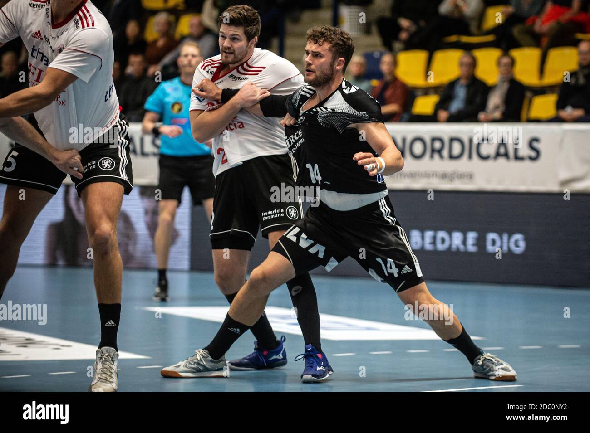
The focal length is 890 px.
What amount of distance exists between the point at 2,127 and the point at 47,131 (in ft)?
0.88

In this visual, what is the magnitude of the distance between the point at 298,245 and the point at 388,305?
13.0 ft

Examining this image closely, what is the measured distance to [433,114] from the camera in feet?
38.5

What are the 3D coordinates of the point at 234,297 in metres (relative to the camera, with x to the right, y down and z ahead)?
(-0.39, 0.52, 5.68)

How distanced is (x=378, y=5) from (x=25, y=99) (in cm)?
1185

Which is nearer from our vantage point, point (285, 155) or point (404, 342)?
point (285, 155)

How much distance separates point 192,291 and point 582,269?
442 centimetres

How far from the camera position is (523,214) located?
1036 cm

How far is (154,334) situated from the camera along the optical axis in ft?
23.0

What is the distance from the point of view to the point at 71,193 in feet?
40.5

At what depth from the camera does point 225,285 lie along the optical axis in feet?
18.6

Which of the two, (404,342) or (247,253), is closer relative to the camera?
(247,253)

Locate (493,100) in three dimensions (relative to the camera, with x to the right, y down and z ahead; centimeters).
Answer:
(258, -151, 1155)

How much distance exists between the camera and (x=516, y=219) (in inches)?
409

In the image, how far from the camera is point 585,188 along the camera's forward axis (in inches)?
395

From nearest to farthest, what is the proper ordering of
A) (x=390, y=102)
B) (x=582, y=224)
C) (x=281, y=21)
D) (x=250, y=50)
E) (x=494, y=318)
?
(x=250, y=50)
(x=494, y=318)
(x=582, y=224)
(x=390, y=102)
(x=281, y=21)

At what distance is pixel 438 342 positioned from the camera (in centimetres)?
687

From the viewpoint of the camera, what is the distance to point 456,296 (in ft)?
31.6

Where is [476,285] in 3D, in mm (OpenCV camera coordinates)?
(2155, 820, 10562)

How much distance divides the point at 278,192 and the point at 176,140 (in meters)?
4.11

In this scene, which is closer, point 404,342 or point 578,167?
point 404,342

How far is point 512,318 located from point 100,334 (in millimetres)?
3715
